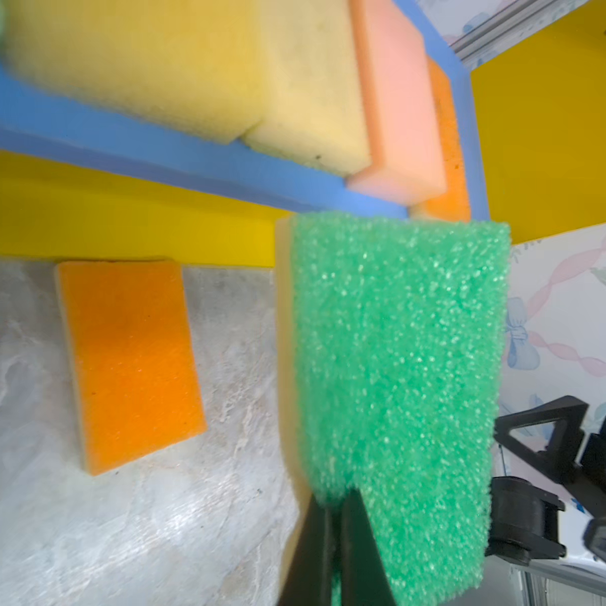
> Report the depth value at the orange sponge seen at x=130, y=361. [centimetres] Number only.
21.1
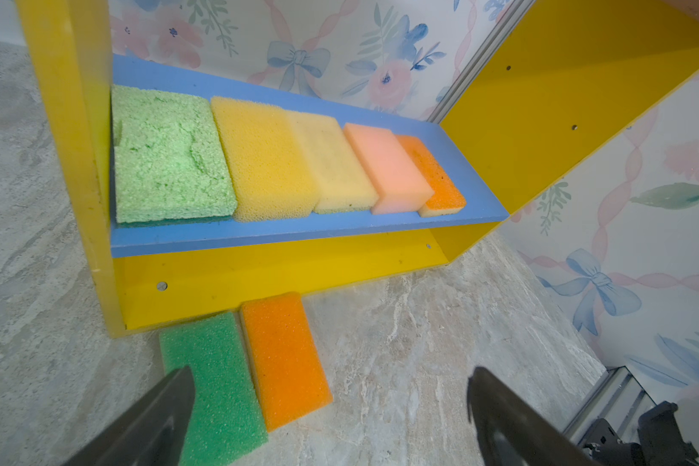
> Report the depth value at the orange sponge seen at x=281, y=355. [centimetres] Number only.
30.0
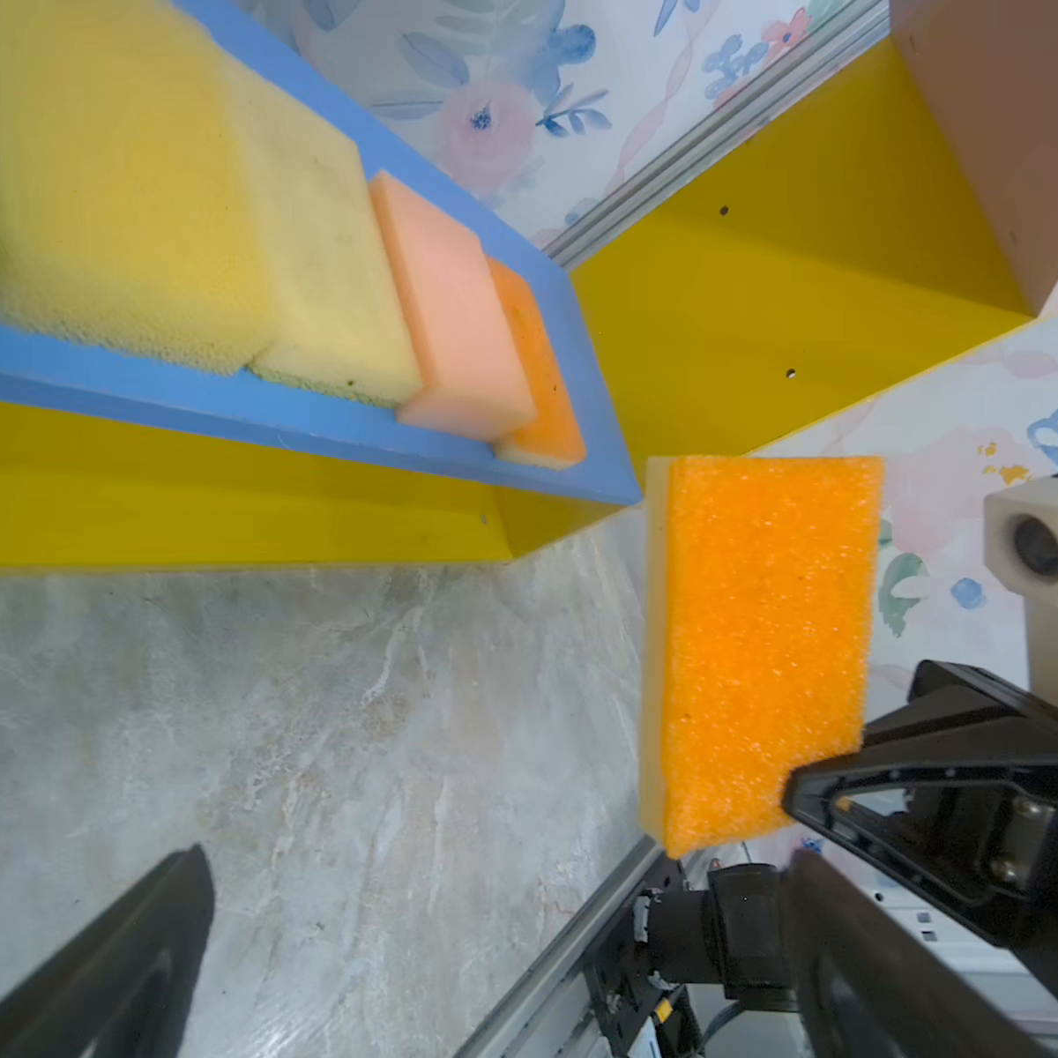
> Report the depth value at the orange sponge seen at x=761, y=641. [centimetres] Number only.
18.2
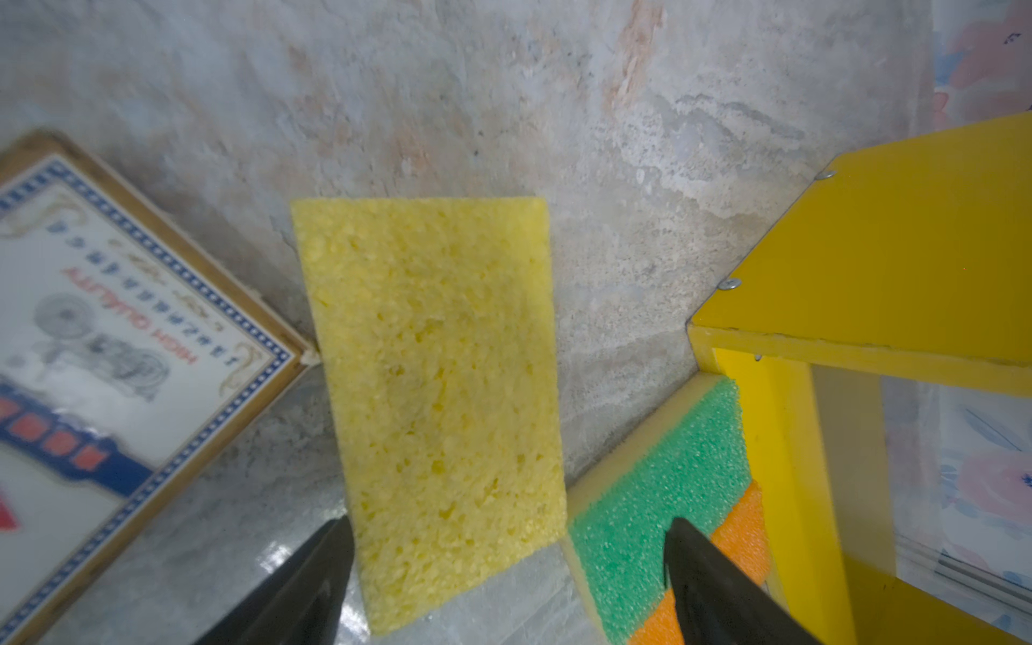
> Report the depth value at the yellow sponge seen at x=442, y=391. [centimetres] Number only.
10.9
